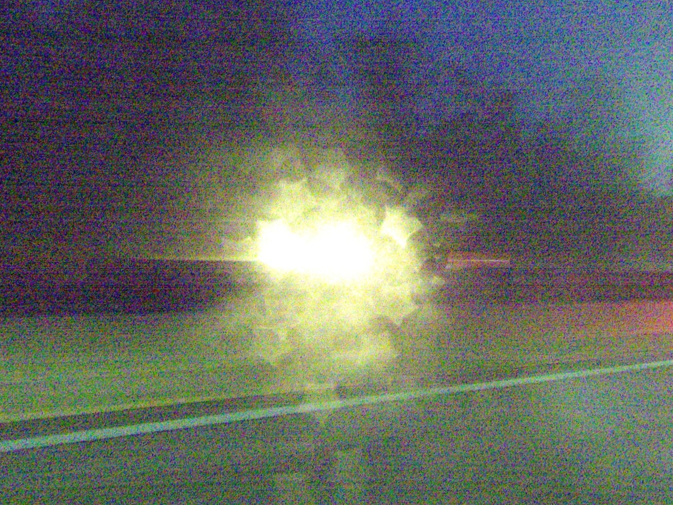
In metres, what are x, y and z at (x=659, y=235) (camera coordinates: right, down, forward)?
(28.85, -1.46, 49.09)

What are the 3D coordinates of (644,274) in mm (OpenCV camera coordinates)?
(7574, 533, 13511)

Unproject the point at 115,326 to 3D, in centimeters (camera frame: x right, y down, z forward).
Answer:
(-230, 74, 596)

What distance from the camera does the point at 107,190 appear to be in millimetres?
35407

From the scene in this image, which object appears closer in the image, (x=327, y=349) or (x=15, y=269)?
(x=327, y=349)

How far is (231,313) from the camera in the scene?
6572 mm

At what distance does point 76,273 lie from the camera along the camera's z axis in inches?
315

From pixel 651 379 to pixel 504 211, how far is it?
13.9 m

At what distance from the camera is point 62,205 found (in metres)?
34.0

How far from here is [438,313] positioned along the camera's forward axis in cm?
811

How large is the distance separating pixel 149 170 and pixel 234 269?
35.5 meters

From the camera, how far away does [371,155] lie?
200ft

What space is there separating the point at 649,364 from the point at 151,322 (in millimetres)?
7212

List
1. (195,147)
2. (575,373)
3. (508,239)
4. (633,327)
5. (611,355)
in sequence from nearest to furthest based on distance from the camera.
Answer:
1. (575,373)
2. (611,355)
3. (633,327)
4. (508,239)
5. (195,147)

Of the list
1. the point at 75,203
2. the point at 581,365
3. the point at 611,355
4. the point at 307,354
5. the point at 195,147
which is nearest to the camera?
the point at 307,354

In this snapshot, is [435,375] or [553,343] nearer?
[435,375]

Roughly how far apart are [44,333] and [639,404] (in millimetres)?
6119

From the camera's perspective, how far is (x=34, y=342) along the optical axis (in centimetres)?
561

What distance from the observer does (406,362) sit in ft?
24.9

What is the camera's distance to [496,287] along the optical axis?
32.0 feet

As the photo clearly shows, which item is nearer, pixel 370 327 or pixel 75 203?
pixel 370 327

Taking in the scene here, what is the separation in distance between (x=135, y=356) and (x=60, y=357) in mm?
709

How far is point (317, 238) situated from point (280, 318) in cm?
3436
